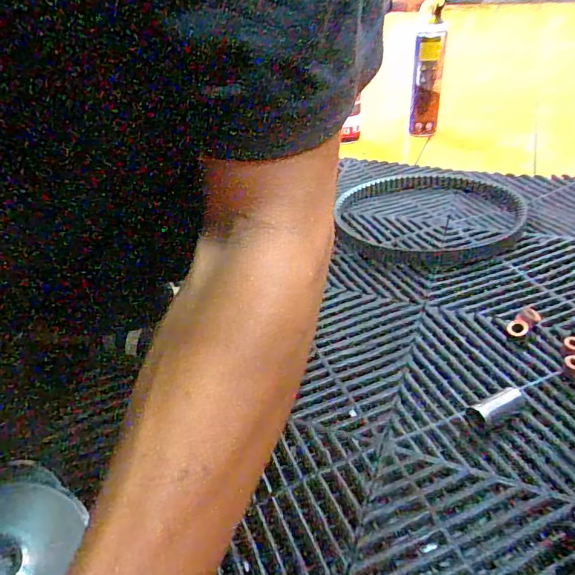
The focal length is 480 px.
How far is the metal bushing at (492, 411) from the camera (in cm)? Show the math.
Edge pixels: (470, 423), (525, 394)
True span ≈ 5.4 cm
Span in pixels = √((525 - 470)² + (423 - 394)²) = 62 px
Depth = focal length × true span / span in pixels = 480 × 5.4 / 62 = 41.8 cm
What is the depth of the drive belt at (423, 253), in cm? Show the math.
Edge pixels: (334, 219), (527, 219)
True span ≈ 29.2 cm
Span in pixels = 527 - 334 = 193 px
Depth = focal length × true span / span in pixels = 480 × 29.2 / 193 = 72.6 cm
